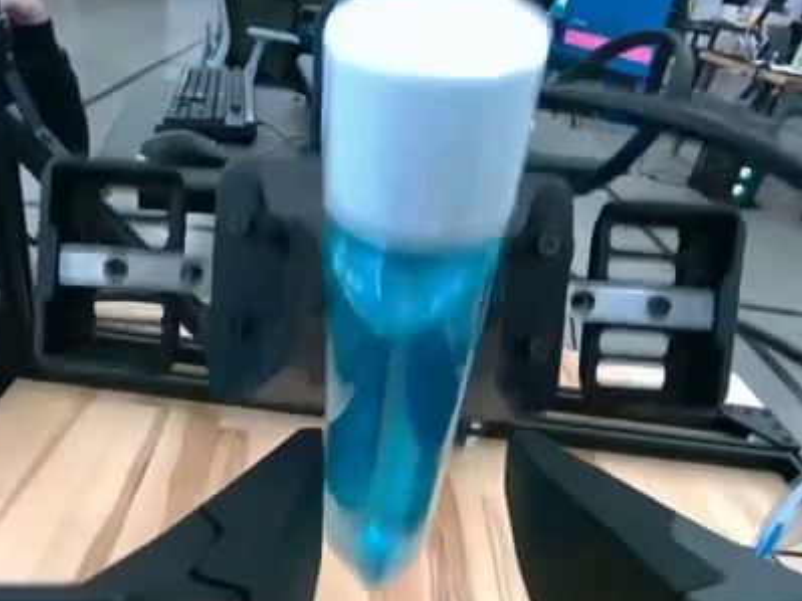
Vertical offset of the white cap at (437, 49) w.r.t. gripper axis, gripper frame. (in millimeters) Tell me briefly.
Approximately 60 millimetres up.
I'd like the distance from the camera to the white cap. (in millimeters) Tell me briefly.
Estimated at 67 millimetres.
